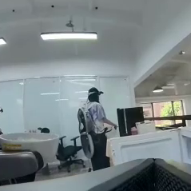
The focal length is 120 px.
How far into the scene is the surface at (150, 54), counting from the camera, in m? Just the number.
2.50
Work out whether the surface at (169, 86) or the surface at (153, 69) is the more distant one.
surface at (169, 86)
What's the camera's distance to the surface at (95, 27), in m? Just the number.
3.40
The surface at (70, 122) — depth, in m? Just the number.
3.69
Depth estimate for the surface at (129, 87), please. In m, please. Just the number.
3.77
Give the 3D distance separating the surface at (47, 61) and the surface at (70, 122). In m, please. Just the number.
1.97
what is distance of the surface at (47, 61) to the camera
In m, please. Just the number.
4.02
